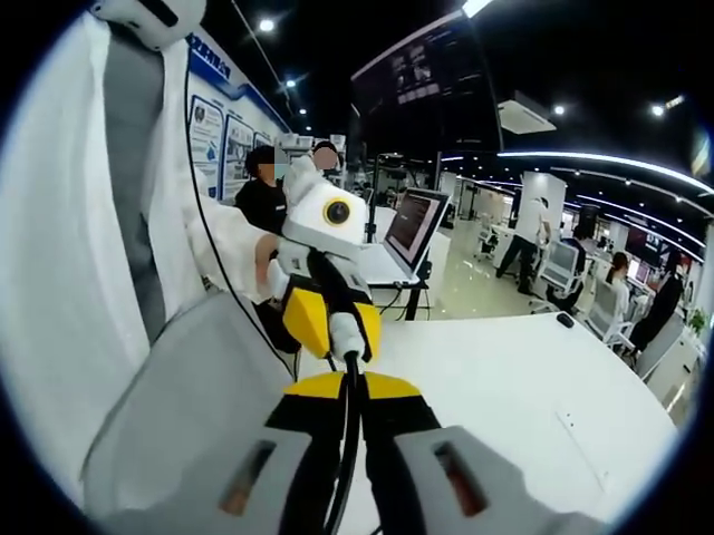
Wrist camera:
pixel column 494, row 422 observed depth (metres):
0.334
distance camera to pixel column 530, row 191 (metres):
4.503
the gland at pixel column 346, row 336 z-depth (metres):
0.136
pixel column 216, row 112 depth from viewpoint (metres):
1.637
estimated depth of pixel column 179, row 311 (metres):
0.226
